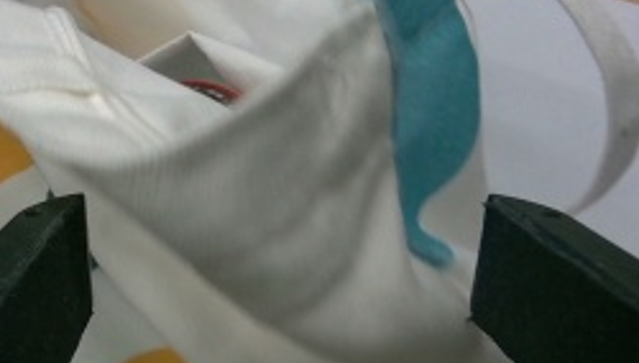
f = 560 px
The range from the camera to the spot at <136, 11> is 31 cm.
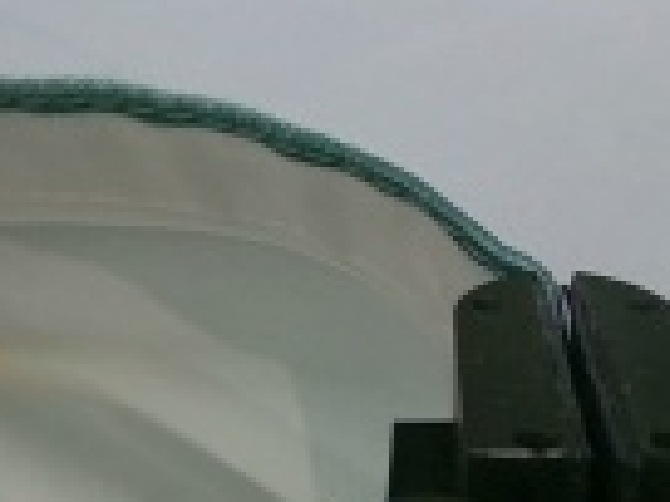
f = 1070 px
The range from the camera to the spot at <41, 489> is 24 cm.
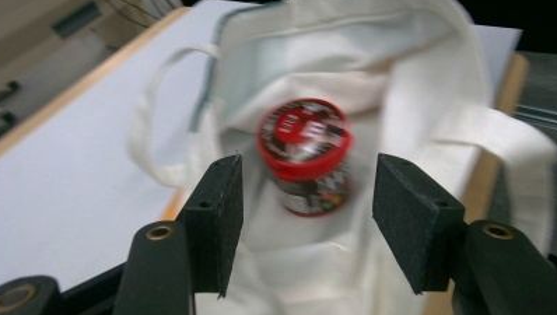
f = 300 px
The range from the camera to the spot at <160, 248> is 6 cm.
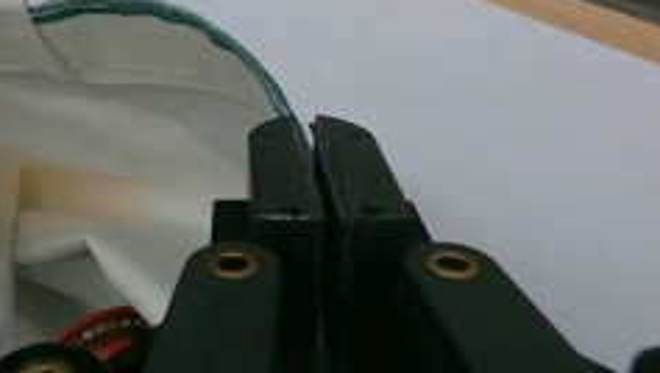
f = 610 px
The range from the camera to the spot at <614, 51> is 44 cm.
